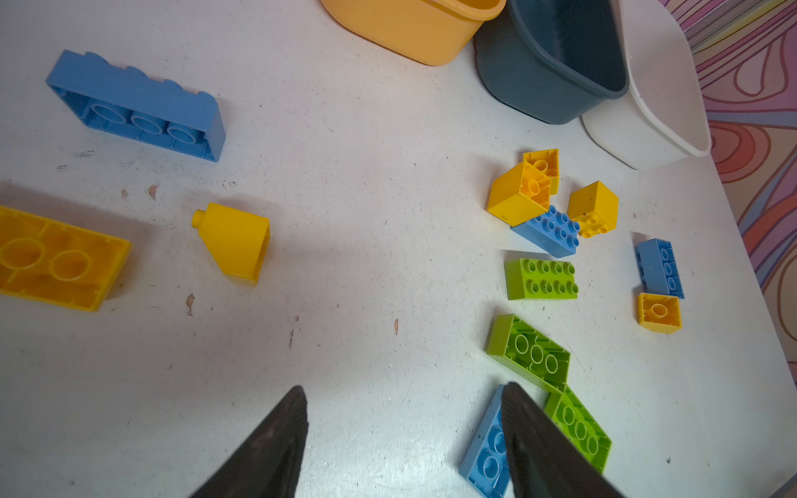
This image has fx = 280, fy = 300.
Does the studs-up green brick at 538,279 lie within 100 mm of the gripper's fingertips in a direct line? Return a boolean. false
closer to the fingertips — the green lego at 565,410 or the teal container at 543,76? the green lego
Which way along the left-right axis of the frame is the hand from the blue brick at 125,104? right
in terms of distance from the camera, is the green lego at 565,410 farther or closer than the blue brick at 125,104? farther
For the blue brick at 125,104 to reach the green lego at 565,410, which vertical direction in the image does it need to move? down
